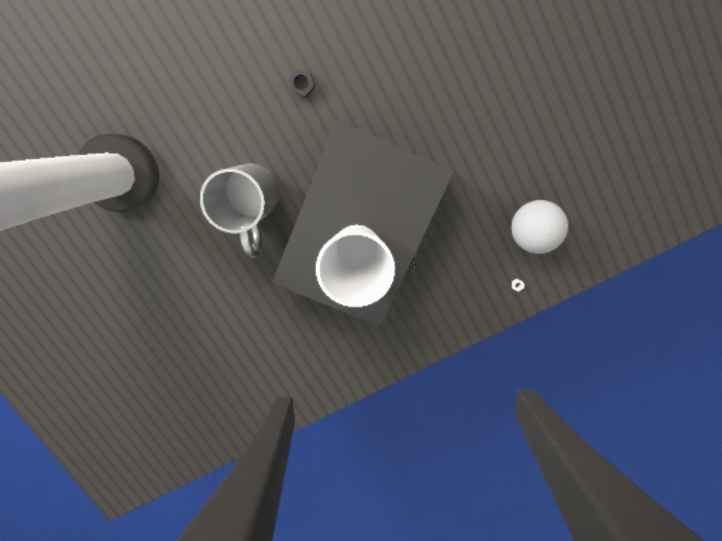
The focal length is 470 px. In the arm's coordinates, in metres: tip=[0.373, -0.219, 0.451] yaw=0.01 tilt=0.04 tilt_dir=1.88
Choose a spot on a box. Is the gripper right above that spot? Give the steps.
Box: at (367, 199)
Where the gripper would land: (376, 208)
Gap right in the image ≈ -0.010 m
Gap up in the image ≈ 0.010 m
Image right, in the arm's axes = (cos(yaw), sin(yaw)) = (cos(0.01), sin(0.01)) = (1.000, 0.010)
Image up, in the arm's axes = (-sin(yaw), cos(yaw)) = (-0.010, 1.000)
Move = gap right × image right + gap up × image up = -0.010 × (1.000, 0.010) + 0.010 × (-0.010, 1.000) = (-0.010, 0.010) m
New position = tip + move = (0.373, -0.219) + (-0.010, 0.010) = (0.363, -0.209) m
Length of the move = √((-0.010)² + 0.010²) = 0.014 m
Lined up (within 0.02 m)? 0.014 < 0.02, so yes
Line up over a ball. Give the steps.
Ball: at (539, 227)
Where the gripper would land: (376, 208)
Gap right in the image ≈ 0.179 m
Gap up in the image ≈ -0.031 m
Image right, in the arm's axes = (cos(yaw), sin(yaw)) = (cos(0.01), sin(0.01)) = (1.000, 0.010)
Image up, in the arm's axes = (-sin(yaw), cos(yaw)) = (-0.010, 1.000)
Move = gap right × image right + gap up × image up = 0.179 × (1.000, 0.010) + (-0.031) × (-0.010, 1.000) = (0.179, -0.029) m
New position = tip + move = (0.373, -0.219) + (0.179, -0.029) = (0.552, -0.248) m
Length of the move = √(0.179² + (-0.029)²) = 0.181 m
Lined up to begin with (within 0.02 m)? 0.181 ≥ 0.02, so no
